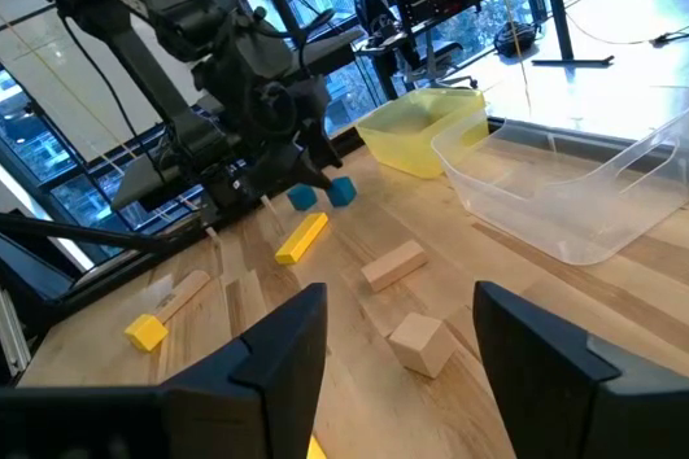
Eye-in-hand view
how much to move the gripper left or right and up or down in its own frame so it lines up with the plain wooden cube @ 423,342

2.9 cm to the right; 11.9 cm down

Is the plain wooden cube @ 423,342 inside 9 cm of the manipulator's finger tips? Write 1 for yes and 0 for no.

0

